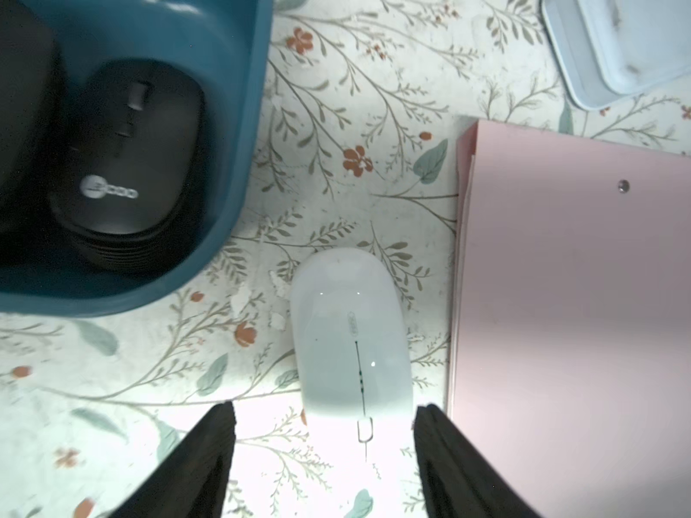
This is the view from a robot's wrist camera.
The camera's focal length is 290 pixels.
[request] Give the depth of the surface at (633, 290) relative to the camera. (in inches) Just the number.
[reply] 8.2
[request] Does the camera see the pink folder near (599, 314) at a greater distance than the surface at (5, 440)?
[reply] Yes
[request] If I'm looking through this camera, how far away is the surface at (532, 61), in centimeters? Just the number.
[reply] 21.3
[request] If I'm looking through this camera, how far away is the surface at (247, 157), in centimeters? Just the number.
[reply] 10.0
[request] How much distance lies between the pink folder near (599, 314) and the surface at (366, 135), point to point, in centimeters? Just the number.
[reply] 18.9
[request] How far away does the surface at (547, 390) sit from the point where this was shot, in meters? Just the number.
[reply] 0.195
